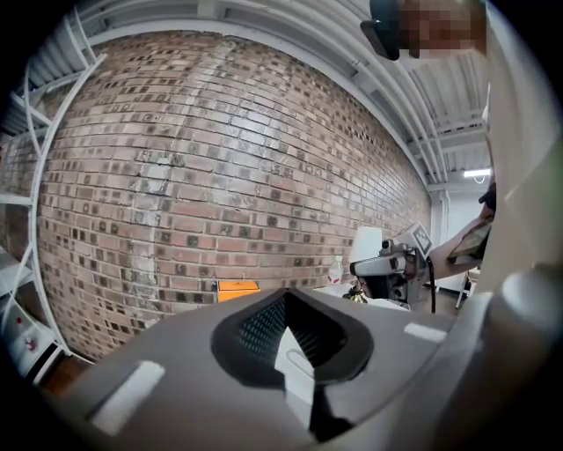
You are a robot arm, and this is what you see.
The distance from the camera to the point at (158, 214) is 39.3 centimeters.
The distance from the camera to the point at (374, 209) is 96.6 centimeters.
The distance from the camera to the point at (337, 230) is 77.5 centimeters.
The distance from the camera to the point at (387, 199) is 108.6 centimeters.
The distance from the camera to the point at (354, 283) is 89.2 centimeters.
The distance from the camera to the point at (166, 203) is 40.5 centimeters.
